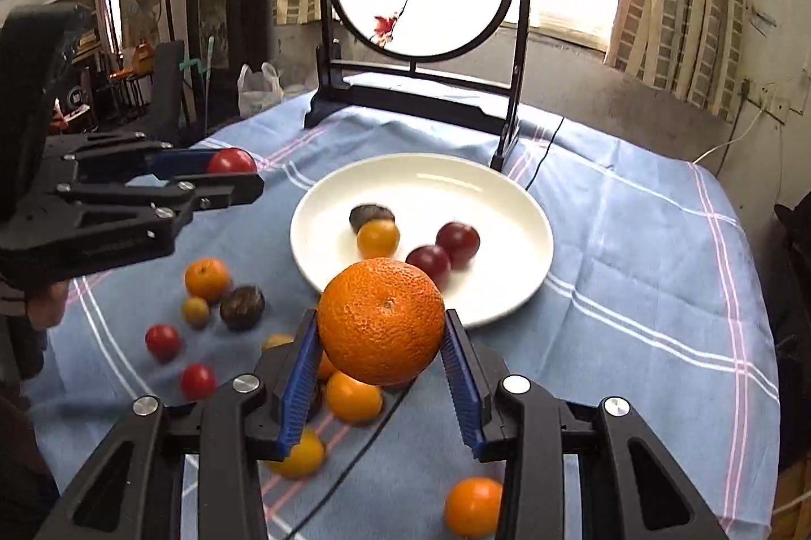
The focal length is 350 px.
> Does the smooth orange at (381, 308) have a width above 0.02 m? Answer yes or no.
Yes
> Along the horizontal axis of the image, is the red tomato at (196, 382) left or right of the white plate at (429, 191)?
left
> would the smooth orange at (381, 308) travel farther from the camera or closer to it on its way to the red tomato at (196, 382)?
farther
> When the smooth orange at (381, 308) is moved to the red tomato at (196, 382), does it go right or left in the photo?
left
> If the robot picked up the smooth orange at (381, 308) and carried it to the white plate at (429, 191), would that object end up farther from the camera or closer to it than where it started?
farther
